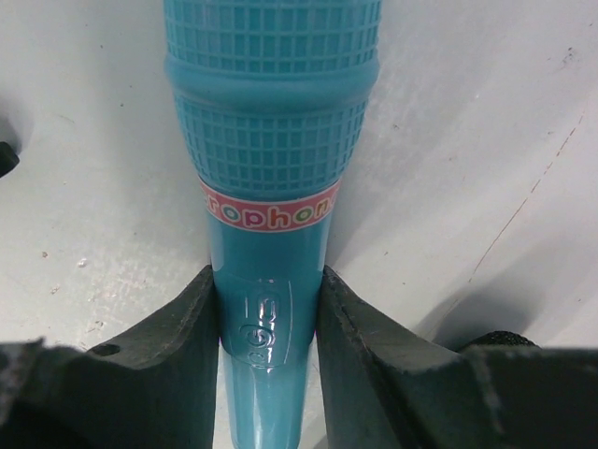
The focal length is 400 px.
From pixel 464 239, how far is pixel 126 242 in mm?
122

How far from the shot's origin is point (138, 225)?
0.446 feet

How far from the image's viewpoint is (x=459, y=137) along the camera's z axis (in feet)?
0.415

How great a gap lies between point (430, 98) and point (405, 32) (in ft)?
0.067

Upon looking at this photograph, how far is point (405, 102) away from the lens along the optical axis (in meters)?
0.119

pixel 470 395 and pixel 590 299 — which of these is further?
pixel 590 299

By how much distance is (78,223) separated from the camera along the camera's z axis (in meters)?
0.133

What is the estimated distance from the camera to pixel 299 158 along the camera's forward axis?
8.1 centimetres

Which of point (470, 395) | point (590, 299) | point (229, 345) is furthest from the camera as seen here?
point (590, 299)

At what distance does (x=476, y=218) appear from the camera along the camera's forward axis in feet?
0.472

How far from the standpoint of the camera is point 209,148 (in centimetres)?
8.1

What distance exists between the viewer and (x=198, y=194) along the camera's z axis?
13.1cm

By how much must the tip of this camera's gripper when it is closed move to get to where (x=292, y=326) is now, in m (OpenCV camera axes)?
(0.009, 0.012, -0.033)

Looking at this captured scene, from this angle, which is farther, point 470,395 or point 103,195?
point 103,195

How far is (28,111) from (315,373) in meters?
0.154

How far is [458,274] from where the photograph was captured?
0.158 meters

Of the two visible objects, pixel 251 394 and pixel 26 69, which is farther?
pixel 251 394

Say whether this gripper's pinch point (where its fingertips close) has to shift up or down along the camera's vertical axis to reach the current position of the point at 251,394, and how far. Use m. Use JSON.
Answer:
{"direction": "down", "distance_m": 0.038}

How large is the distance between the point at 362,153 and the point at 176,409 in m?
0.090

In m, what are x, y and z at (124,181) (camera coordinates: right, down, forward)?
(-0.056, -0.014, 0.126)

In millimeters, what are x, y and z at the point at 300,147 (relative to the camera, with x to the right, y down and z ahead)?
(0, -15, 80)

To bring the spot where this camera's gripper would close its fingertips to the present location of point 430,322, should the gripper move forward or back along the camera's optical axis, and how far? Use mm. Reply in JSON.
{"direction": "forward", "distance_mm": 23}

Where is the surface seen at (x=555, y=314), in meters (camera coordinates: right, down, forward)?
(0.107, 0.038, 0.175)

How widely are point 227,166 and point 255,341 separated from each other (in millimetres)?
57

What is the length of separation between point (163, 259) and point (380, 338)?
3.63 inches

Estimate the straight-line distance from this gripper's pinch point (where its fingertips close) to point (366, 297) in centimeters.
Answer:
4.2

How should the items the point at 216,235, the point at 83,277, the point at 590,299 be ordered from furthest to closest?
the point at 590,299 → the point at 83,277 → the point at 216,235
